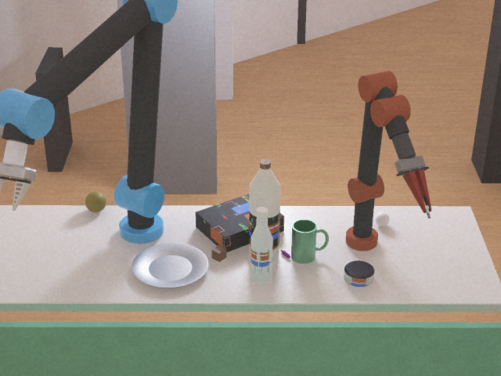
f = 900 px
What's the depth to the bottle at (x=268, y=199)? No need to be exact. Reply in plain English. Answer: The camera depth at the bottle at (x=268, y=199) is 2.5 m.
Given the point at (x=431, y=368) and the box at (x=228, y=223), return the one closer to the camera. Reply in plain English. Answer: Of the point at (x=431, y=368) and the box at (x=228, y=223), nearest the camera position is the point at (x=431, y=368).
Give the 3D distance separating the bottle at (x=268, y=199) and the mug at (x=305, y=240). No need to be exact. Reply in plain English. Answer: Measured point to point, the bottle at (x=268, y=199) and the mug at (x=305, y=240) are 0.2 m apart.
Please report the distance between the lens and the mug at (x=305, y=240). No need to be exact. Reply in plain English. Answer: In this image, the depth of the mug at (x=305, y=240) is roughly 2.6 m.
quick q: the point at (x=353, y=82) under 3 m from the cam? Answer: nope
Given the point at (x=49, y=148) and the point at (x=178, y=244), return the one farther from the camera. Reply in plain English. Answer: Between the point at (x=49, y=148) and the point at (x=178, y=244), the greater distance from the camera belongs to the point at (x=49, y=148).
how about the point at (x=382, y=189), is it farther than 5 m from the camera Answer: nope
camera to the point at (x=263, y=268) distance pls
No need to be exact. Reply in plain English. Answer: The z-distance from the camera to the point at (x=263, y=268) is 2.5 m.
